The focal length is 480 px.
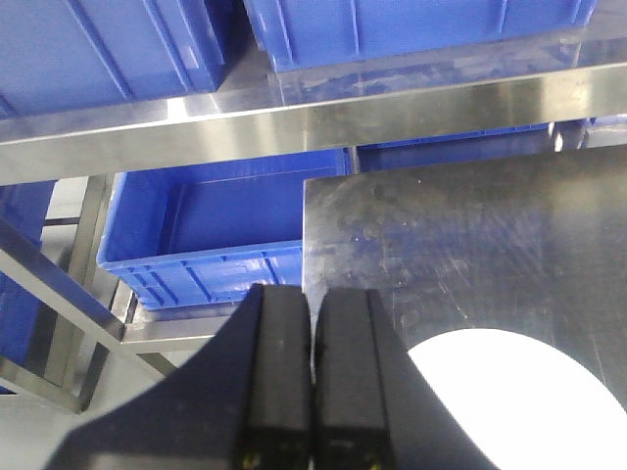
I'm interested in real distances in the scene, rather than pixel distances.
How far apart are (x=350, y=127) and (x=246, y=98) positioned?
3.89 inches

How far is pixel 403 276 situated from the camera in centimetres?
43.3

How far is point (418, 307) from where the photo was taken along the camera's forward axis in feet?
1.36

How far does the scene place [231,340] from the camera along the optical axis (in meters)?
0.09

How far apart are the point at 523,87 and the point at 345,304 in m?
0.39

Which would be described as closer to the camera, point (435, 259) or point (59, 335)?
point (435, 259)

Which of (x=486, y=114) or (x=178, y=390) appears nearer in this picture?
(x=178, y=390)

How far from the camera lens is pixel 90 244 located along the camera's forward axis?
1420 mm

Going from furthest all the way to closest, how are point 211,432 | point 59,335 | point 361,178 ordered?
point 59,335
point 361,178
point 211,432

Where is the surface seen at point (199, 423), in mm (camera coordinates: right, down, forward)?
(-13, 28, 64)

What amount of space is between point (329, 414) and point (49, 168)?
1.650 feet

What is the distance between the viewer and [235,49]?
1.624 feet

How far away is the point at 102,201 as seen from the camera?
1.46 meters

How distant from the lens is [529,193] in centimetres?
46.0

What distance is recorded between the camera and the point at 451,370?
0.35 meters

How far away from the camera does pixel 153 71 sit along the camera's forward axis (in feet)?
1.47

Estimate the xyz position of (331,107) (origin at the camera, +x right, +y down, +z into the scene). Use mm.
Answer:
(28, -92, 427)

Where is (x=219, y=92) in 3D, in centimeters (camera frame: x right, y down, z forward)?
(-7.4, -11.2, 45.5)

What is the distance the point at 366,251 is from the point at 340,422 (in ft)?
1.27

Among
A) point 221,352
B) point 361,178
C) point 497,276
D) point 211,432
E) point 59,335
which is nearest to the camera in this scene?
point 211,432

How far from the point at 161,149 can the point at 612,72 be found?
40.8cm

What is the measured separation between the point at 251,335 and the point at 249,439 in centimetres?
2.2
